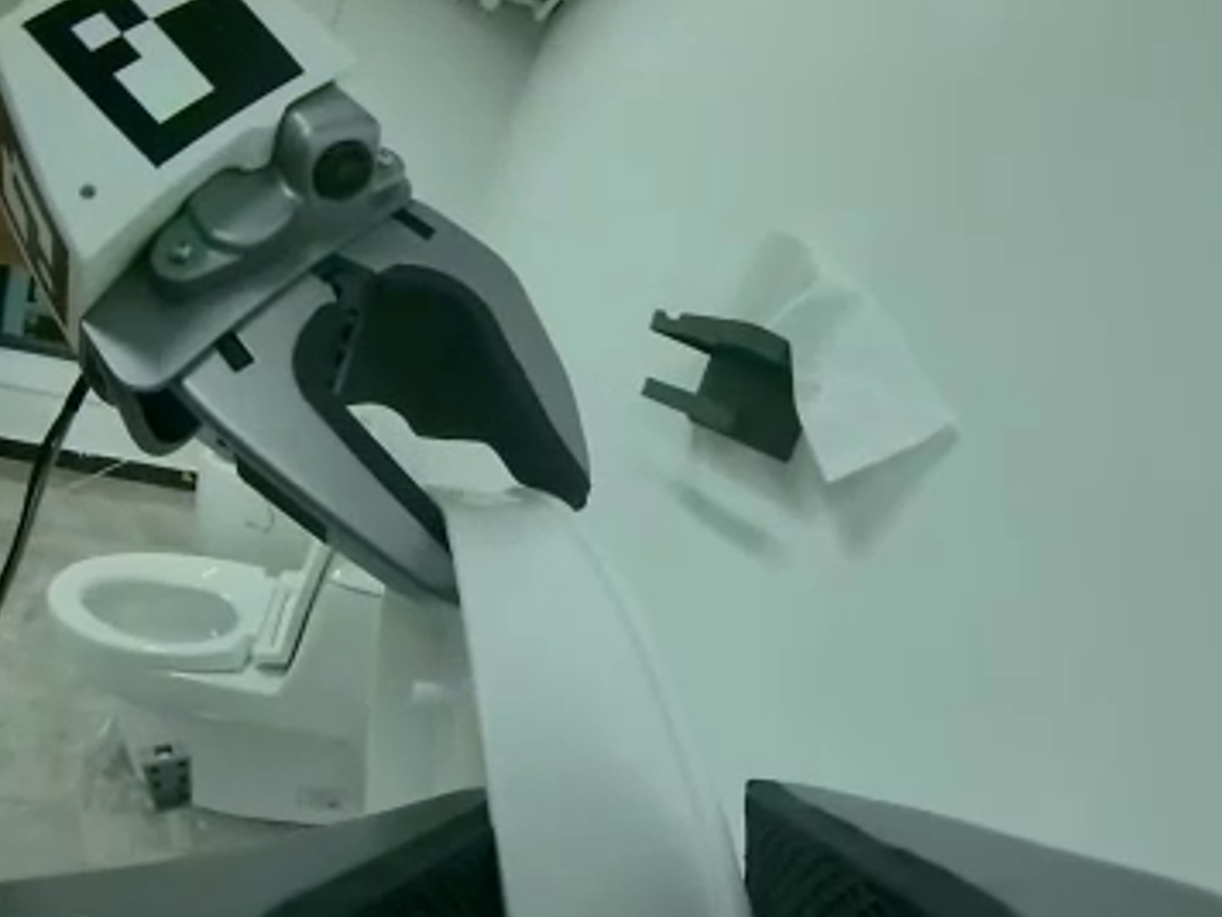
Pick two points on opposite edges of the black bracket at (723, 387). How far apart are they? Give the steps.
Actual span ≈ 9.4 cm
Endpoints: (711, 427), (746, 320)
Span in the image = √((746 − 711)² + (427 − 320)²) = 113 px
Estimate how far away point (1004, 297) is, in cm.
30.6
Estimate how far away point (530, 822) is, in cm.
7.8
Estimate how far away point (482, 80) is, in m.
1.81
